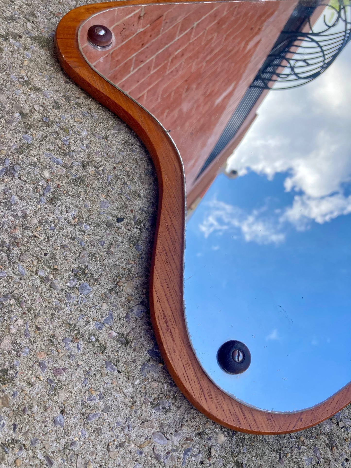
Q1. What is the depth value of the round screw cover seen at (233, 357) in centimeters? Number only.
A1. 27.7

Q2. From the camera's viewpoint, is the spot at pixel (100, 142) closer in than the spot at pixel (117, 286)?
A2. No.

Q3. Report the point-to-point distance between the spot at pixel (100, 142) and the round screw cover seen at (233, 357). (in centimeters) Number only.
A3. 17.7

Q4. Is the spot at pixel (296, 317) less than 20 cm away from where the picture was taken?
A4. No.

